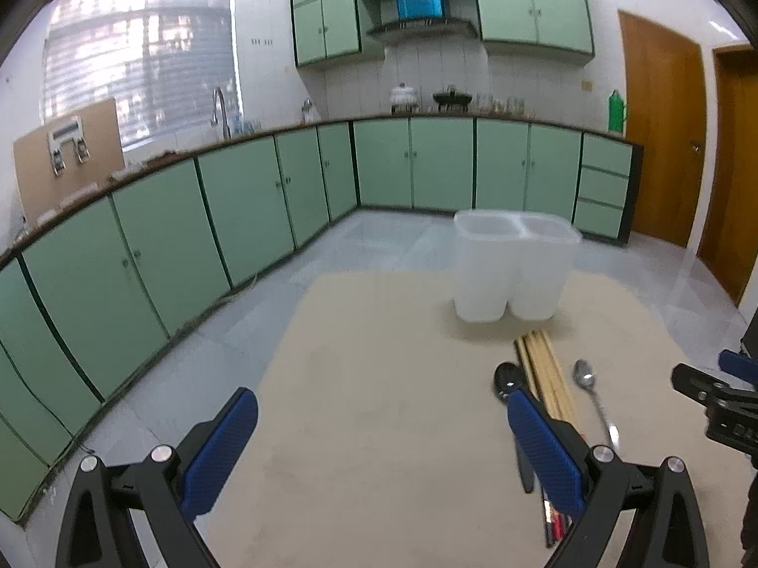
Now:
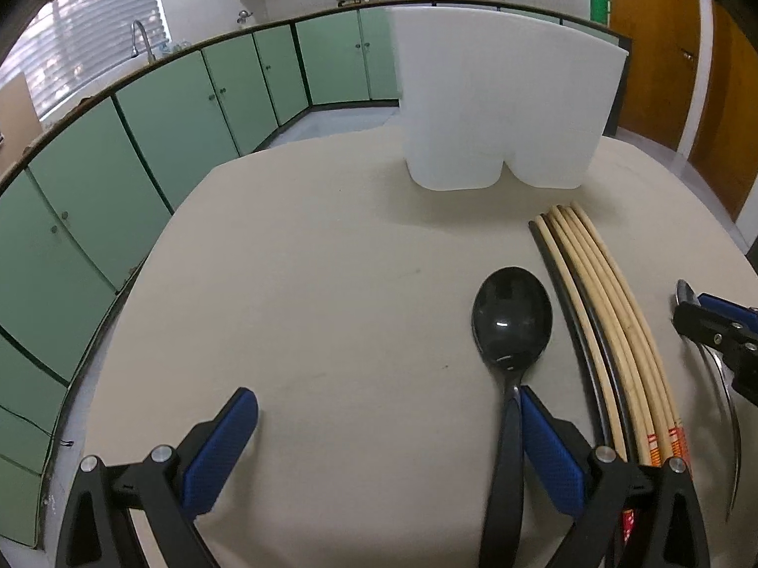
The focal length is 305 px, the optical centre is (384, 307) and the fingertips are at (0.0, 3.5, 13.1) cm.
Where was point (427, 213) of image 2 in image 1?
[462, 333]
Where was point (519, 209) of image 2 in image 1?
[511, 333]
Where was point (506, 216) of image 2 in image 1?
[504, 337]
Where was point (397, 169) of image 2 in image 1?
[447, 305]
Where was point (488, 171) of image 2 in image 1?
[498, 311]
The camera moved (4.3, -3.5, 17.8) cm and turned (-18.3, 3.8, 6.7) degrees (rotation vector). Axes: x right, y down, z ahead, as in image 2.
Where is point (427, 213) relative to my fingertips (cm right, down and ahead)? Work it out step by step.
Match in image 1: (462, 333)
Lens distortion: too large to triangulate
Depth: about 18.7 cm
Right of the camera: about 2.7 cm
Down from the camera: about -6.0 cm
Offset = (right, down, depth) - fingertips = (2.7, -6.0, 18.7) - (0.0, 3.5, 13.1) = (2.7, -9.5, 5.6) cm
If I closed now, would that point be between the fingertips? no
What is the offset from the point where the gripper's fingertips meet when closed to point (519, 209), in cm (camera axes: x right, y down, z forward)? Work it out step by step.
Match in image 1: (511, 333)
Lens distortion: significant, but it mostly cancels in the depth
Corrected for the turn = (511, 333) rotated by (18.3, -3.8, -6.7) degrees = (488, 221)
Disparity in x = 488 - 519 = -31 px
Pixels from centre = 488 - 384 = 104 px
Depth = (focal length * move right - pixels from centre * move ahead) / disparity = (305 * 4.3 - 104 * 17.8) / (-31) = (1311.5 - 1851.2) / (-31) = -539.7 / (-31) = 17.4 cm
Right of the camera: about 8.6 cm
Down from the camera: about -6.3 cm
Offset = (right, down, depth) - fingertips = (8.6, -6.3, 17.4) - (0.0, 3.5, 13.1) = (8.6, -9.8, 4.3) cm
If I closed now, would that point be between the fingertips? no
